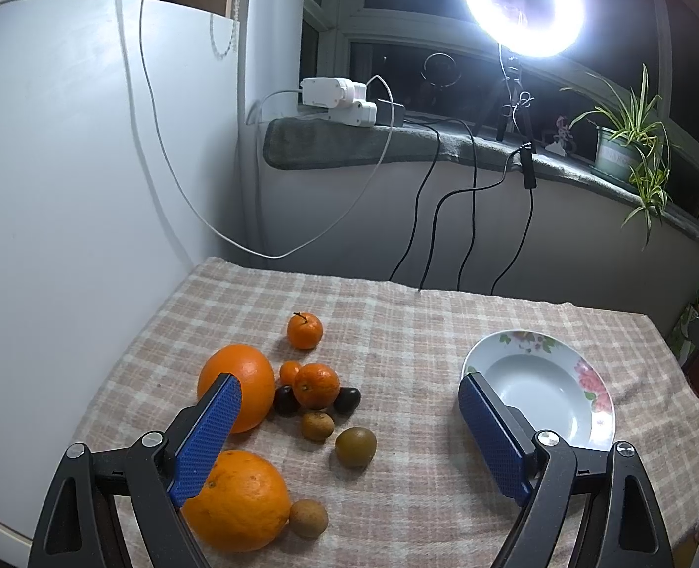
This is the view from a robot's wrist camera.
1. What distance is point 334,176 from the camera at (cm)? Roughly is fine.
It's about 48 cm away.
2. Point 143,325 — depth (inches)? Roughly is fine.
12 in or so.
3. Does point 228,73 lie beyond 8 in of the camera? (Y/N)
Y
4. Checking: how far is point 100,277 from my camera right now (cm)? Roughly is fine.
I'd estimate 23 cm.
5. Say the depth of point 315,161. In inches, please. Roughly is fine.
About 19 in.
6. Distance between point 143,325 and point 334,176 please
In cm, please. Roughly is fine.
About 36 cm.
